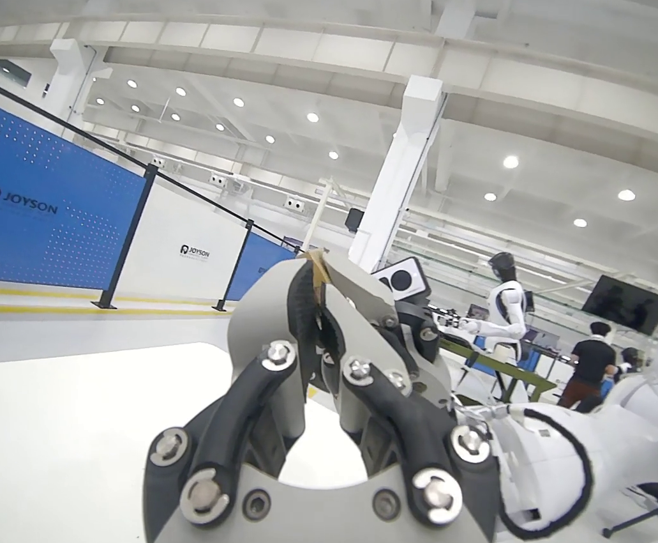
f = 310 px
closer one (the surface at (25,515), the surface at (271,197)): surface at (25,515)
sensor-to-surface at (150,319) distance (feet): 8
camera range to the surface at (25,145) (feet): 5
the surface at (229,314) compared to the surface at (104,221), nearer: surface at (104,221)
